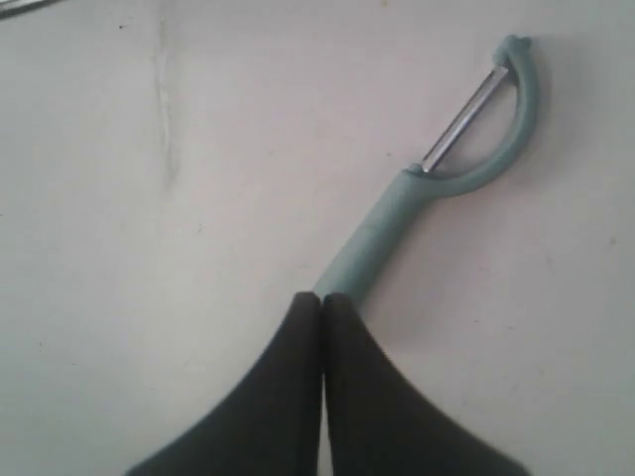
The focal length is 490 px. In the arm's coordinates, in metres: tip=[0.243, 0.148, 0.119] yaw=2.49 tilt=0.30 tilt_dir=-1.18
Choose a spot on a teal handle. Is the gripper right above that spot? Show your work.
Teal handle: at (351, 273)
Going straight down, the gripper lands at: (374, 247)
Error right in the image ≈ -0.010 m
Error up in the image ≈ -0.013 m
Image right, in the arm's axes = (cos(yaw), sin(yaw)) = (cos(2.49), sin(2.49)) = (-0.795, 0.606)
Image up, in the arm's axes = (-sin(yaw), cos(yaw)) = (-0.606, -0.795)
Move = error right × image right + error up × image up = -0.010 × (-0.795, 0.606) + (-0.013) × (-0.606, -0.795) = (0.016, 0.004) m
Goal = tip + move = (0.243, 0.148) + (0.016, 0.004) = (0.259, 0.152) m
Distance to move = √(0.016² + 0.004²) = 0.016 m
Lined up (within 0.02 m)? 0.016 < 0.02, so yes
